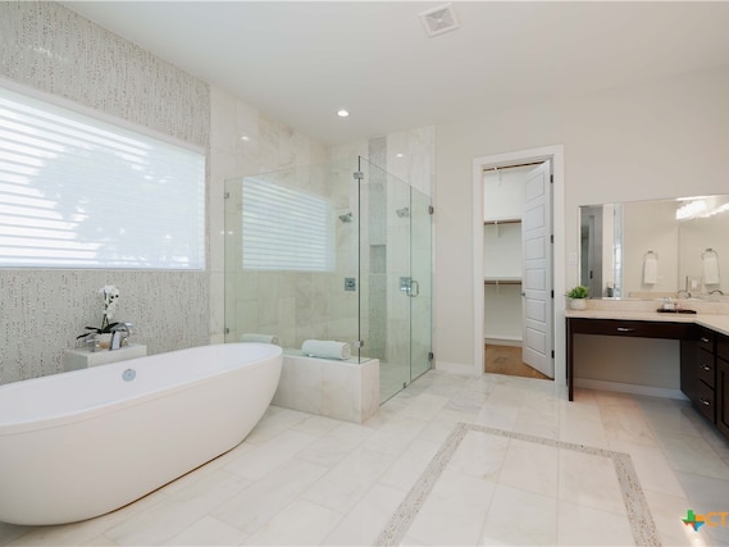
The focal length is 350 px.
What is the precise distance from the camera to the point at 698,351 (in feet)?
7.88

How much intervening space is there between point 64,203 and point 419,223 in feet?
9.57

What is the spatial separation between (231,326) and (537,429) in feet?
8.78

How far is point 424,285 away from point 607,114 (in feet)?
7.72

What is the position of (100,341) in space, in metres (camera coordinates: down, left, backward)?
(0.43, 1.67, -2.28)

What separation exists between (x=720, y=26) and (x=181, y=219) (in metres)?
4.15

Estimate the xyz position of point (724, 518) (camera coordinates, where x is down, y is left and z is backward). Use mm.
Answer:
(1112, -1639, -1481)

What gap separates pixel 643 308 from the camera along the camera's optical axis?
9.70 ft

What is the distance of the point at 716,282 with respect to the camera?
272 cm

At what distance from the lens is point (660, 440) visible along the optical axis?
7.20 ft

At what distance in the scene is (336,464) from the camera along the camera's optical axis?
2025 millimetres

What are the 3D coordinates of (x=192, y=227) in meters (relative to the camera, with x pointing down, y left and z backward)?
(-0.39, 1.44, -3.00)

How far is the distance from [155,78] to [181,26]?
51cm

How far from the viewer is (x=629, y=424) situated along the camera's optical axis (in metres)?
2.44

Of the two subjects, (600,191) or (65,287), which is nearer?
(65,287)

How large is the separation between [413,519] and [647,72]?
371 cm

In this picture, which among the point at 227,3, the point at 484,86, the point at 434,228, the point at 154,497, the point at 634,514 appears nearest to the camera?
the point at 634,514

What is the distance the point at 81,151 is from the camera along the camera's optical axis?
2342mm

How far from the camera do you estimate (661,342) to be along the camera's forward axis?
117 inches

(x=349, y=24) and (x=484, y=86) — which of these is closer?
(x=349, y=24)

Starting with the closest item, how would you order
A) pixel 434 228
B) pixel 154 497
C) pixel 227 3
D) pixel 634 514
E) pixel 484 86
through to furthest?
pixel 634 514
pixel 154 497
pixel 227 3
pixel 484 86
pixel 434 228

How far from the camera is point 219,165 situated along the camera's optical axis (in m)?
3.21
